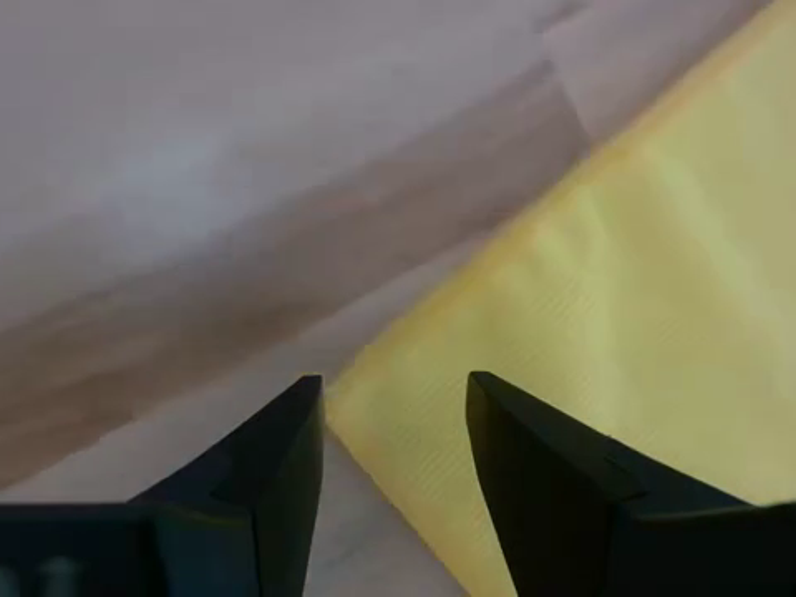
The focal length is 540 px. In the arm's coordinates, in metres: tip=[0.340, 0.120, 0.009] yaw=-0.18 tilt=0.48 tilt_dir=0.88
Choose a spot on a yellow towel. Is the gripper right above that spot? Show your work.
Yellow towel: at (660, 300)
Going straight down, the gripper lands at: (373, 392)
Gap right in the picture ≈ 0.077 m
Gap up in the picture ≈ 0.021 m
Picture right, in the arm's axes = (cos(yaw), sin(yaw)) = (cos(-0.18), sin(-0.18)) = (0.984, -0.179)
Picture up, in the arm's axes = (-sin(yaw), cos(yaw)) = (0.179, 0.984)
Move = gap right * picture right + gap up * picture up = 0.077 * (0.984, -0.179) + 0.021 * (0.179, 0.984) = (0.080, 0.007) m
Goal = tip + move = (0.340, 0.120) + (0.080, 0.007) = (0.420, 0.127) m
Length of the move = sqrt(0.080^2 + 0.007^2) = 0.080 m
Lined up (within 0.02 m)? 0.080 >= 0.02, so no
